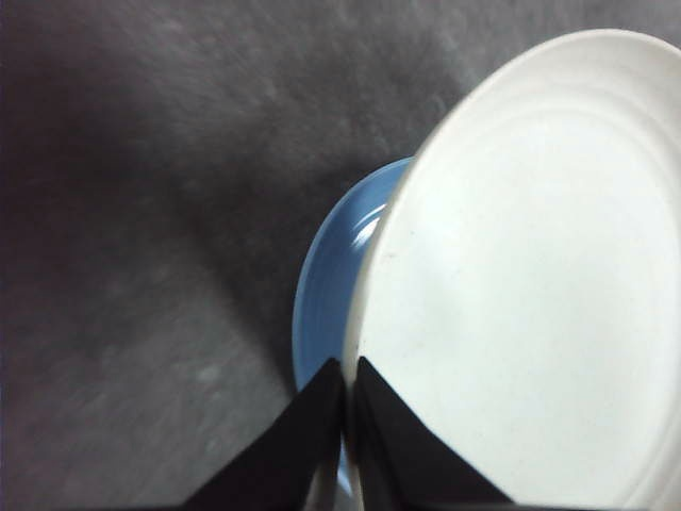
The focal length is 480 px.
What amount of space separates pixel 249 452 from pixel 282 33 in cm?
24.8

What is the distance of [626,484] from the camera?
196 millimetres

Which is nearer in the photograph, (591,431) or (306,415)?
(306,415)

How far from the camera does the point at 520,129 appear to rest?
15.3cm

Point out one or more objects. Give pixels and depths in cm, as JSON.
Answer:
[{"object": "white plate", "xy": [532, 289], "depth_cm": 16.5}]

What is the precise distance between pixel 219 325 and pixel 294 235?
0.196ft

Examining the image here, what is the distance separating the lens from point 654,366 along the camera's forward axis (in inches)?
8.12

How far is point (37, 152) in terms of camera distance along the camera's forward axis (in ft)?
0.694

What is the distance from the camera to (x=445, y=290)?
0.145m

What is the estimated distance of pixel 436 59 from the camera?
315 millimetres

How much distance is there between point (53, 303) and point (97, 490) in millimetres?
78

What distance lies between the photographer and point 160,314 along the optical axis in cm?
22.1

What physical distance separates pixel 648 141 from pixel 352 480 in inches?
6.69

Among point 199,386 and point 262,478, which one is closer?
point 262,478

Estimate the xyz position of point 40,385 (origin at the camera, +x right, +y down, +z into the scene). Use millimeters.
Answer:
(-124, 52, 196)

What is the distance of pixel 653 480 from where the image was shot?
20.5cm

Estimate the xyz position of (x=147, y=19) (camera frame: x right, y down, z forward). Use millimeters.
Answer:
(-100, -117, 241)

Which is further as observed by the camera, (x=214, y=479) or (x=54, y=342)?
(x=54, y=342)
